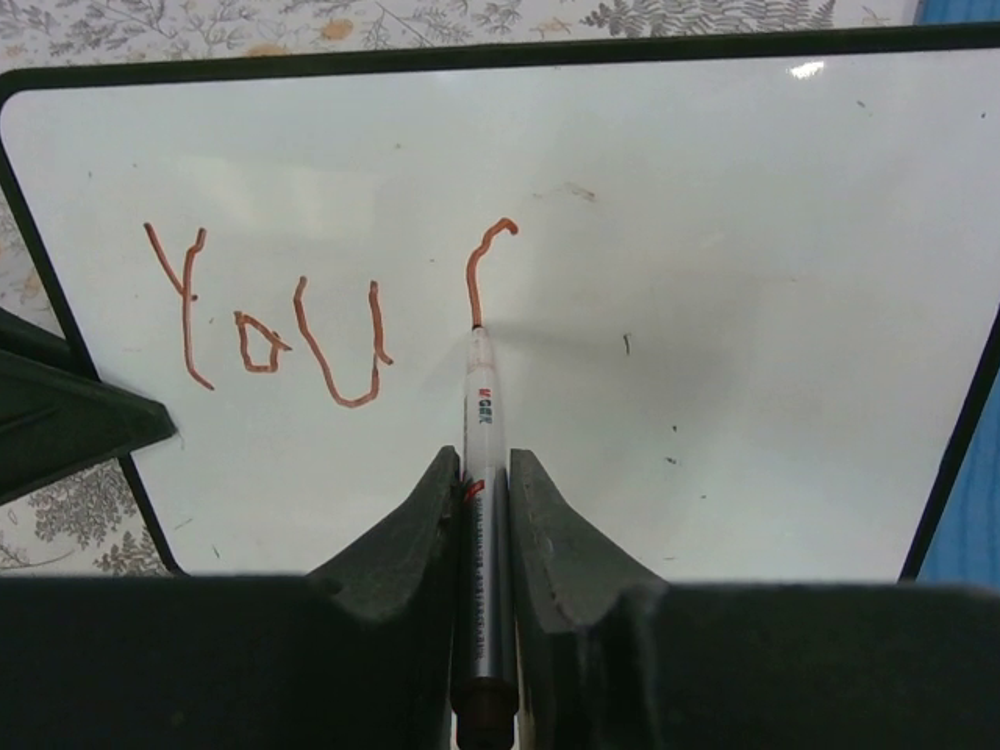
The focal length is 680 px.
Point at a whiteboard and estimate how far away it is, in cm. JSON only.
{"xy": [769, 203], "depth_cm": 17.3}
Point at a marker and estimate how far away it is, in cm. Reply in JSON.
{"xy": [483, 686], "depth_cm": 8.8}
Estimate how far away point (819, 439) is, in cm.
20.6
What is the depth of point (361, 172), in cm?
19.1
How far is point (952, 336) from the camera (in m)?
0.181
